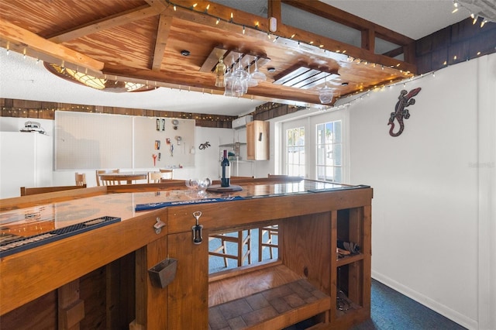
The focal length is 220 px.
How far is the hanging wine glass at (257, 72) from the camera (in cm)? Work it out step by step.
Endpoints: (254, 58), (265, 80)
True span ≈ 19.8 cm
Span in the image = √((265 - 254)² + (80 - 58)²) = 25 px
Distance = focal length × true span / span in the image = 220 × 19.8 / 25 = 174.2 cm
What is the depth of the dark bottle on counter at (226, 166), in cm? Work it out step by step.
Endpoints: (225, 149), (225, 187)
True span ≈ 27.3 cm
Span in the image = 187 - 149 = 38 px
Distance = focal length × true span / span in the image = 220 × 27.3 / 38 = 158.1 cm
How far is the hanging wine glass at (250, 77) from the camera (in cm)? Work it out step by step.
Endpoints: (249, 66), (249, 87)
True span ≈ 17.7 cm
Span in the image = 87 - 66 = 21 px
Distance = focal length × true span / span in the image = 220 × 17.7 / 21 = 185.4 cm
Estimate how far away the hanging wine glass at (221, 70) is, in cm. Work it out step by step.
Endpoints: (221, 57), (219, 87)
True span ≈ 24.2 cm
Span in the image = √((221 - 219)² + (87 - 57)²) = 30 px
Distance = focal length × true span / span in the image = 220 × 24.2 / 30 = 177.5 cm
